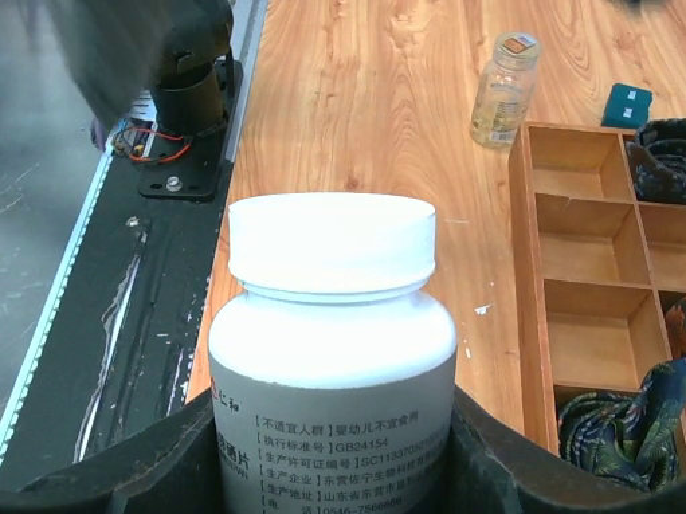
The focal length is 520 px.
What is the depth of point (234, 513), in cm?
10.5
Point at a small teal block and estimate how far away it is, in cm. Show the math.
Position in the image: (628, 104)
Edge pixels: (607, 103), (649, 114)
Apparent size = √((649 − 607)² + (114 − 103)²) = 43 px
Physical size ≈ 4.1 cm
Distance from the camera = focal length × physical size ÷ apparent size = 520 × 4.1 ÷ 43 = 49.6 cm
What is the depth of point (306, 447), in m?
0.09
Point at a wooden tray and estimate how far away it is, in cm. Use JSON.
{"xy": [604, 261], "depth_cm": 44.7}
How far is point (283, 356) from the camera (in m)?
0.09
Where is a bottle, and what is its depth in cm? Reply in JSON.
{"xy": [333, 352], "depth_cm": 8.7}
